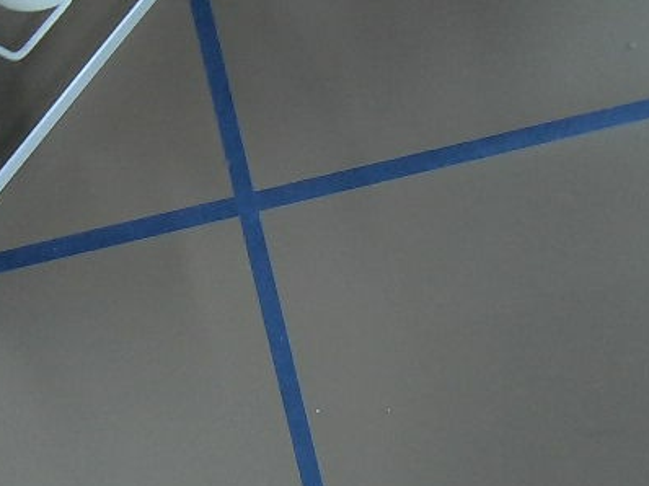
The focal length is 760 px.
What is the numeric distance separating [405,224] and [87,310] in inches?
6.40

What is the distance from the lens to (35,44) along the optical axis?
36.9 cm

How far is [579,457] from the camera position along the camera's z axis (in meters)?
0.380

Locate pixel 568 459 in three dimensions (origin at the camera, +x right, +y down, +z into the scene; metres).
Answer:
(0.123, 0.109, 0.380)

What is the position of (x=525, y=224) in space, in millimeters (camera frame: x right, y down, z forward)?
(102, -9, 386)

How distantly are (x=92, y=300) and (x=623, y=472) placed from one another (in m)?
0.279

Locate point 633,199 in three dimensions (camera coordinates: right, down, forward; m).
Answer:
(0.158, -0.022, 0.390)

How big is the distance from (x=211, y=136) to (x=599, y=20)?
8.19 inches

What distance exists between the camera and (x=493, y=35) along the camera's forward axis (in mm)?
392

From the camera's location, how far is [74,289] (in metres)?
0.369

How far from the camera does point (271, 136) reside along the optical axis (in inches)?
15.00

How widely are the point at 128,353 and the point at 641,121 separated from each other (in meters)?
0.285

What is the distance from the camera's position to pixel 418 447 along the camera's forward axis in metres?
0.375

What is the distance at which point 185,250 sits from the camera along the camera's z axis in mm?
373

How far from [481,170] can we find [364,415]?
0.136 meters

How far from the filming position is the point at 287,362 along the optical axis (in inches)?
14.58

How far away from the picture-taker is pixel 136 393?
0.368 meters

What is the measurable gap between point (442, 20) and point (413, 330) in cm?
15.8
